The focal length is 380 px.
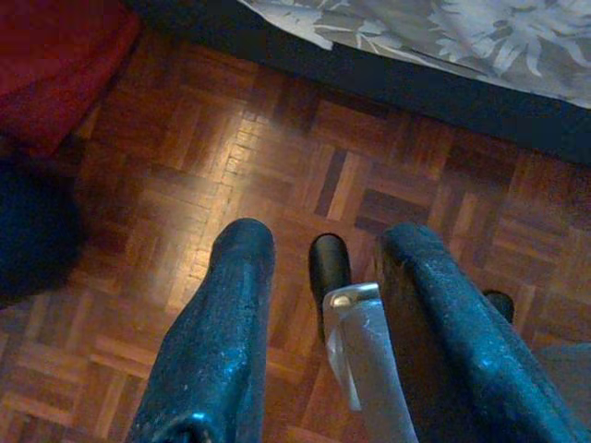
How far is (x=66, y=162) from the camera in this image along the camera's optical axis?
27.50 inches

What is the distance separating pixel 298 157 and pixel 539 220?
45.3cm

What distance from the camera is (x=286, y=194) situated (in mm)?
683

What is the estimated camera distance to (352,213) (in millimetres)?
681

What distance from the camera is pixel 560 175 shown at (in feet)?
2.187

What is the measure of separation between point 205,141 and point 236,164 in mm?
72

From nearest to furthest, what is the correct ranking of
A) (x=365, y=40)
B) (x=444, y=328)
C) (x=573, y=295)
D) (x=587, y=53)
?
1. (x=444, y=328)
2. (x=587, y=53)
3. (x=365, y=40)
4. (x=573, y=295)

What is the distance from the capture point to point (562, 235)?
66.9 centimetres

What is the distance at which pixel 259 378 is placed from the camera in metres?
0.064

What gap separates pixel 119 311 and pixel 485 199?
70.5cm

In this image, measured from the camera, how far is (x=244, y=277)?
71 millimetres

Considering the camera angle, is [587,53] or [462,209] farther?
[462,209]

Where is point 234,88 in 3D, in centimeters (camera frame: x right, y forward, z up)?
(-11.1, 68.0, 24.3)

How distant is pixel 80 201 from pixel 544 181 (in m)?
0.854

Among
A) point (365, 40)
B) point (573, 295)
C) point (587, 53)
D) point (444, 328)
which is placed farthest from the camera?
point (573, 295)

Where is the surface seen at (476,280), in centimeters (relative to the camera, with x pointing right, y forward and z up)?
(33.3, 67.8, -10.8)

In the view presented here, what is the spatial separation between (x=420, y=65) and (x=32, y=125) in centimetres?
59.4

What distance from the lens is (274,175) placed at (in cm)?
68.3

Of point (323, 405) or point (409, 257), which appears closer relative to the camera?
point (409, 257)

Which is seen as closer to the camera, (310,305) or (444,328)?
(444,328)

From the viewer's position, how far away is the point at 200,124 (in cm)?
68.5

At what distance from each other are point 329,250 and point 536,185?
0.396 meters

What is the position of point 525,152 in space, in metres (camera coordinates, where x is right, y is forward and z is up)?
(0.417, 0.667, 0.124)
